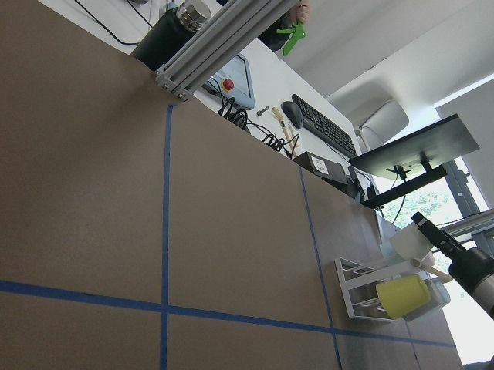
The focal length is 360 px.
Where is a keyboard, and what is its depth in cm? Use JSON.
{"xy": [318, 123], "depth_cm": 141.0}
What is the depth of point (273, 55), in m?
1.415
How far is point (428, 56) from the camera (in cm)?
224.5
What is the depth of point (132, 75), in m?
0.583
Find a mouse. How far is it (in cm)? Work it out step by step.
Position in the image: (290, 108)
Opposite edges: (284, 101), (302, 123)
Apparent size = √((302 − 284)² + (123 − 101)²) = 28 px
Actual size ≈ 10.0 cm
Depth = focal length × actual size / apparent size = 360 × 10.0 / 28 = 128.6 cm
